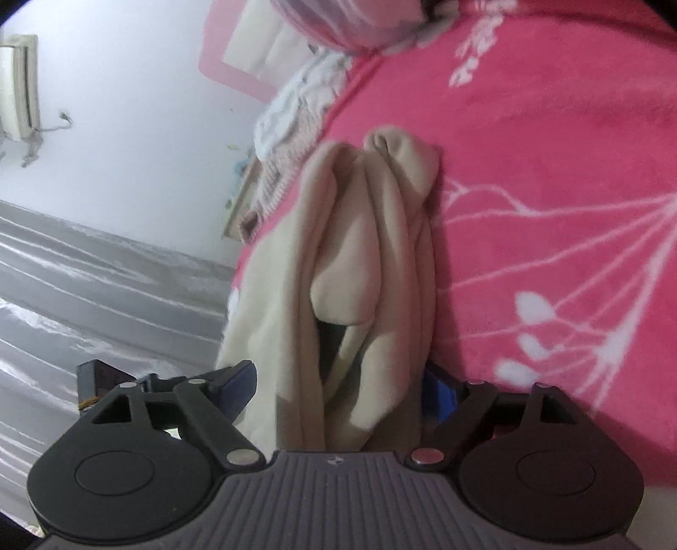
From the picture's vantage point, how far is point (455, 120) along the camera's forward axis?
165 millimetres

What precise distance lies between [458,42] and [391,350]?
25.2 cm

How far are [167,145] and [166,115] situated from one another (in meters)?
0.169

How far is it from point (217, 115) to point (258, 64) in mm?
383

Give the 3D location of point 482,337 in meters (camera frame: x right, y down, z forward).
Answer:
(0.059, 0.018, 0.117)

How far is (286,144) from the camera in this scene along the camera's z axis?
595mm

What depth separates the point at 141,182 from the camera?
56.94 inches

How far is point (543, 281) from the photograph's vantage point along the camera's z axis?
0.097 meters

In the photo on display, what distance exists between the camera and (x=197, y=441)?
6.4 centimetres

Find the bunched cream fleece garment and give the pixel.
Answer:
(364, 270)

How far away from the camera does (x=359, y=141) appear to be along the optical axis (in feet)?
1.067

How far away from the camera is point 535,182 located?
106mm

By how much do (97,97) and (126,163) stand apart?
453mm

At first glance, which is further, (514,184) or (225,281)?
(225,281)

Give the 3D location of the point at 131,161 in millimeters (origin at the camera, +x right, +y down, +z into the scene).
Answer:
(-1119, -712, 1372)

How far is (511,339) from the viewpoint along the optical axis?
0.104m

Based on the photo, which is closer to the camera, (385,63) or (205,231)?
(385,63)
